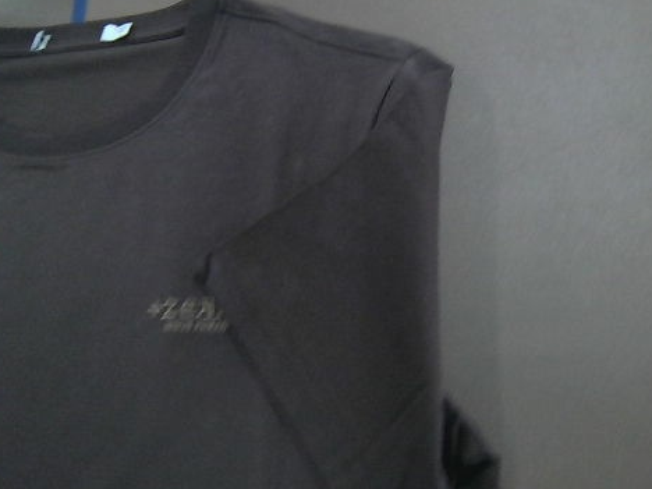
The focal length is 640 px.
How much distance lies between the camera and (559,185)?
1.056ft

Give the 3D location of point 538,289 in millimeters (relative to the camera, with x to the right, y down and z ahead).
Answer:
(103, 22, 307)

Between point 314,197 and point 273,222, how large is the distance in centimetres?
2.6

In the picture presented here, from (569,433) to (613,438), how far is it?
0.75 inches

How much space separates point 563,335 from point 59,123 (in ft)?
1.056

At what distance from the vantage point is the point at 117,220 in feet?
1.237

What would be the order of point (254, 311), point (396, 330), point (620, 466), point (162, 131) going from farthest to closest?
point (162, 131)
point (254, 311)
point (396, 330)
point (620, 466)

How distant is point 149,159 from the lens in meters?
0.386

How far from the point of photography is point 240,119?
0.381 meters

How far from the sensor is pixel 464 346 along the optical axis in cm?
30.6

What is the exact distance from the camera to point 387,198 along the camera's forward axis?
34.0cm

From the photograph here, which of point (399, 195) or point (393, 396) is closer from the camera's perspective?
point (393, 396)

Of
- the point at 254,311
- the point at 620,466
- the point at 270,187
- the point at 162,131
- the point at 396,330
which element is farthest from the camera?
the point at 162,131

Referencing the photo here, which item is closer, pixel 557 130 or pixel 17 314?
pixel 557 130

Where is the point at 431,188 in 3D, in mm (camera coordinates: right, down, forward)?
(55, -29, 337)

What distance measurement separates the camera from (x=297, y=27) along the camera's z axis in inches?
15.50

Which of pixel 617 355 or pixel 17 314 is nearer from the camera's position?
pixel 617 355

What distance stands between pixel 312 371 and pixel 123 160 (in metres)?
0.175

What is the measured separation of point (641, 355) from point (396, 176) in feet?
0.489

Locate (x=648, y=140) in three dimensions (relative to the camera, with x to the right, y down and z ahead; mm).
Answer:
(163, -53, 319)

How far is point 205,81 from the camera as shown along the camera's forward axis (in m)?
0.397

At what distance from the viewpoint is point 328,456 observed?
0.303 m

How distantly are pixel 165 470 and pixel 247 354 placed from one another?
2.68 inches
